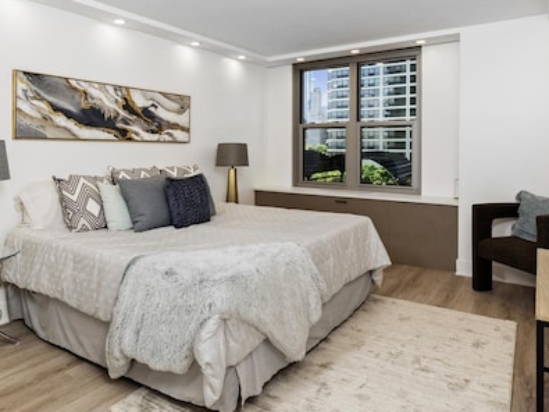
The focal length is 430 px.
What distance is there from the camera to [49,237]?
2.86 m

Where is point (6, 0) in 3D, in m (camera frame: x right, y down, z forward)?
(-1.98, -1.52, 3.00)

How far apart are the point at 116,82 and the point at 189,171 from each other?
111cm

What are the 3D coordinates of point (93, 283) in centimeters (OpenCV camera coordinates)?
(-103, 43, 245)

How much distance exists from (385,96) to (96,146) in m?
3.34

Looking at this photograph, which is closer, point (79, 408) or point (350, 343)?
point (79, 408)

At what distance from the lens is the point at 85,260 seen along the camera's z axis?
2.53 meters

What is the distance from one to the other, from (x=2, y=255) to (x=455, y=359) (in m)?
2.88

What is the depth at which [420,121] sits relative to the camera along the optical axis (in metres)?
4.91

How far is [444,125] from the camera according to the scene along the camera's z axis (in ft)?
15.6

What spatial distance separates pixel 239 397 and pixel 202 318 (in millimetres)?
520

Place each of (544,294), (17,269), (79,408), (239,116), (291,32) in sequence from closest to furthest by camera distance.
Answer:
(544,294) → (79,408) → (17,269) → (291,32) → (239,116)

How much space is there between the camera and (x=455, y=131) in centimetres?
469

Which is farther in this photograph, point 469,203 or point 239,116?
point 239,116

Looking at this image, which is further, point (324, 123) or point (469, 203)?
point (324, 123)

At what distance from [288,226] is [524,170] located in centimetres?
238

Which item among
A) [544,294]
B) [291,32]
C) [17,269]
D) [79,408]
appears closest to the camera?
[544,294]

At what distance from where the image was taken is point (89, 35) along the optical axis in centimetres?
357

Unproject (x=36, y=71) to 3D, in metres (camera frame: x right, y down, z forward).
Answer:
(-1.86, -1.05, 3.23)

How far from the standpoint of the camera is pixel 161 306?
2.12 meters

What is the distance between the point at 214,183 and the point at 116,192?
5.88 feet

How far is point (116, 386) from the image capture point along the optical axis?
7.93 feet

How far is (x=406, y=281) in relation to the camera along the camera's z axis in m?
4.26
